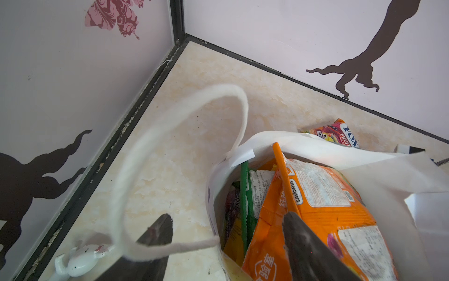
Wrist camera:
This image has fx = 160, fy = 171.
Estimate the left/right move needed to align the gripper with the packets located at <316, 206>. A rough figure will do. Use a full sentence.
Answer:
The horizontal offset in the image from the tool tip to the packets located at <316, 206> is 8 cm to the right.
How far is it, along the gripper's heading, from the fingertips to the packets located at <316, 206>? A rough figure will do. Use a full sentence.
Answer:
Projected onto the approach axis, the distance from the fingertips to the packets located at <316, 206> comes to 4 cm.
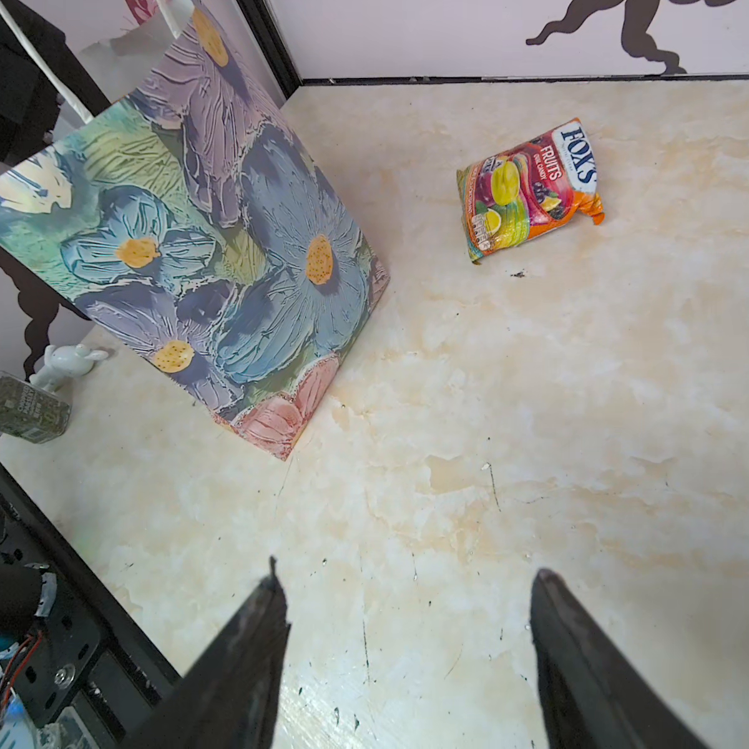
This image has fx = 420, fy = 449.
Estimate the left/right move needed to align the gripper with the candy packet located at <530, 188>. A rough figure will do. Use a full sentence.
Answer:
The horizontal offset in the image from the tool tip to the candy packet located at <530, 188> is 13 cm to the right.
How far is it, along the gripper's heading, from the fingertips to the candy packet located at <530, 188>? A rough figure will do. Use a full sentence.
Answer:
Projected onto the approach axis, the distance from the fingertips to the candy packet located at <530, 188> comes to 37 cm.
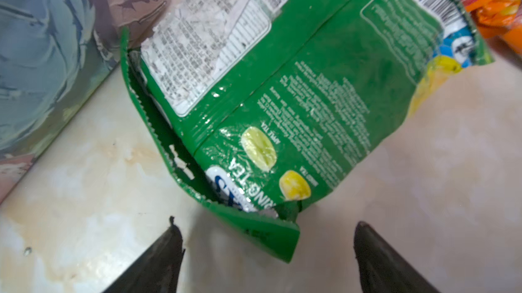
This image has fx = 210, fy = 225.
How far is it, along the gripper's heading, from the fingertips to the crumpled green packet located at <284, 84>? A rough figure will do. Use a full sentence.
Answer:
Projected onto the approach axis, the distance from the fingertips to the crumpled green packet located at <284, 84> comes to 2 cm.
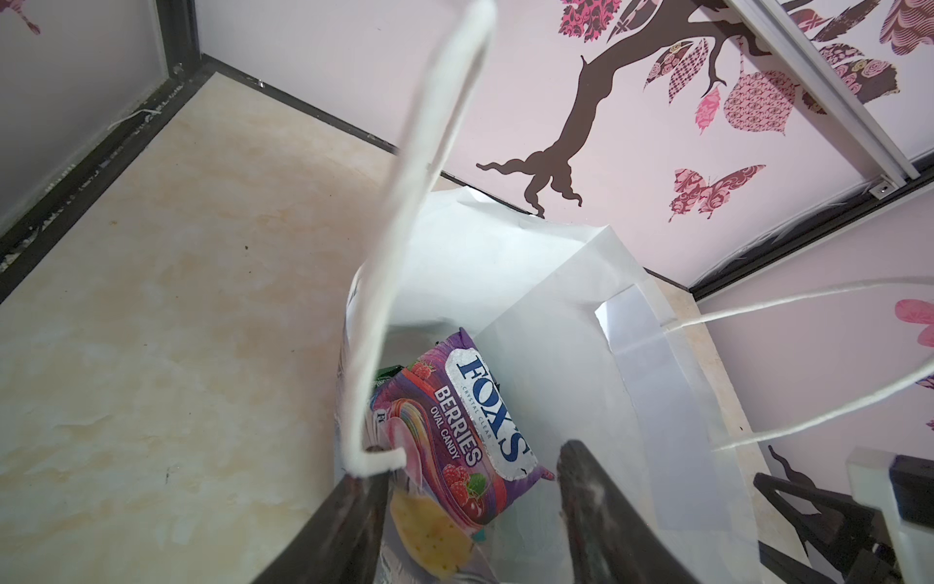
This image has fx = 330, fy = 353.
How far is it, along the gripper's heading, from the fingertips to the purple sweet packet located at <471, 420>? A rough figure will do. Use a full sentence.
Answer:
Projected onto the approach axis, the distance from the fingertips to the purple sweet packet located at <471, 420> comes to 10 cm.
